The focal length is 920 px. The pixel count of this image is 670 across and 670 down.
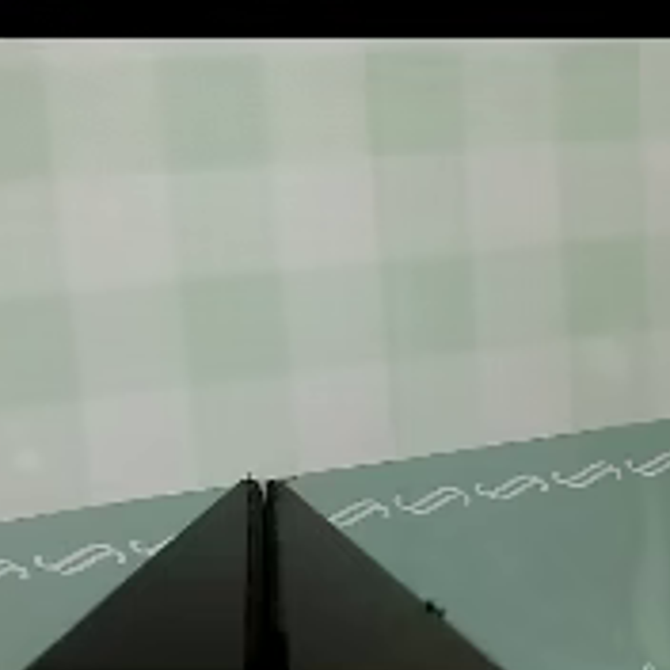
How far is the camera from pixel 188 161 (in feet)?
1.085

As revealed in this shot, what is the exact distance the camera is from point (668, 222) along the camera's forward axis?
0.395 meters

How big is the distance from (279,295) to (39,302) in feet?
0.286

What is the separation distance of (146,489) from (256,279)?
87 mm

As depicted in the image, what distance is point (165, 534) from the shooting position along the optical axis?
0.333 meters

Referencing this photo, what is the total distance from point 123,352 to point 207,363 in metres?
0.031

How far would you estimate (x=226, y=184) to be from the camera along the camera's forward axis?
1.100 feet

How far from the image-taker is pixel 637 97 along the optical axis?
38.7cm

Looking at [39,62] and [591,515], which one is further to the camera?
[591,515]

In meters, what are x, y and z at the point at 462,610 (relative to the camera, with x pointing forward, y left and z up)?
(0.374, -0.052, -0.113)

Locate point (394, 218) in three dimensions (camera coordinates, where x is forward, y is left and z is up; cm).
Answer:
(35.6, -2.3, 4.5)

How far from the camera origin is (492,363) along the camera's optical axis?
37.3 cm

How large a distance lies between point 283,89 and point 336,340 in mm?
95

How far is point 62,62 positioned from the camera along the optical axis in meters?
0.316

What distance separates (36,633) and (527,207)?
0.249m

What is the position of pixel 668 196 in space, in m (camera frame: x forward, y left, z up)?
(0.394, -0.139, 0.058)

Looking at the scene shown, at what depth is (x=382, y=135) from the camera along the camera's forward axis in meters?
0.353

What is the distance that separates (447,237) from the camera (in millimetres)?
363

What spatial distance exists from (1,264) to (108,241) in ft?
0.123
